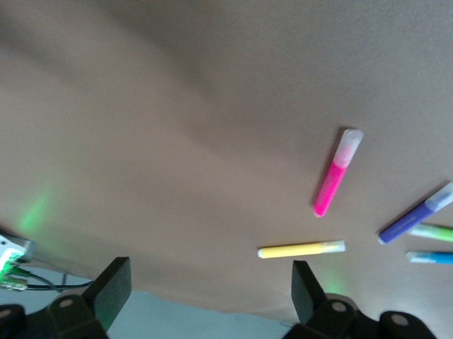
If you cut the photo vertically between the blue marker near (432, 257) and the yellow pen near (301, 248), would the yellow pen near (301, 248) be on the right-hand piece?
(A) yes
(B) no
B
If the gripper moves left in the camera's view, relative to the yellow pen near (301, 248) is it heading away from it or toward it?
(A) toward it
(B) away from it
B
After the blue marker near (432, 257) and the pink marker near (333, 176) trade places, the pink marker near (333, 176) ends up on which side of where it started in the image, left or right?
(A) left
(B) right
B
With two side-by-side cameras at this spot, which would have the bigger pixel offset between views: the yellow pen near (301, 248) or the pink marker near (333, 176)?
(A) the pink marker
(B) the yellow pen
A
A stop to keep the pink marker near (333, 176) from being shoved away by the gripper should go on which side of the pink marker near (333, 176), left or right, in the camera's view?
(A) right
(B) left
A
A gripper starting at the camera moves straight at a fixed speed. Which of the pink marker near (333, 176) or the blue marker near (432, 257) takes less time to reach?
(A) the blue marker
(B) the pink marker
B
